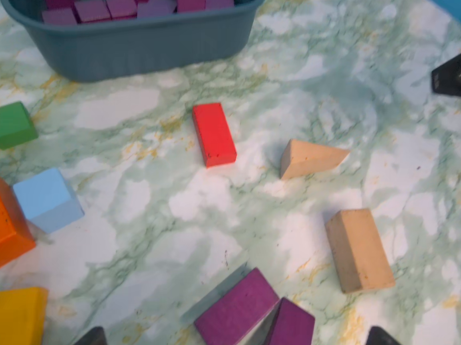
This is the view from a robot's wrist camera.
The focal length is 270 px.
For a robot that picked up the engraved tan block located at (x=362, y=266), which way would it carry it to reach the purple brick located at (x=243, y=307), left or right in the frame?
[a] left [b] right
a

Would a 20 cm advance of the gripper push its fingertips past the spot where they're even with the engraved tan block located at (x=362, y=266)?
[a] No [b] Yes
b

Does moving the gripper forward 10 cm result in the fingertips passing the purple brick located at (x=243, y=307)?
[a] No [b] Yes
b

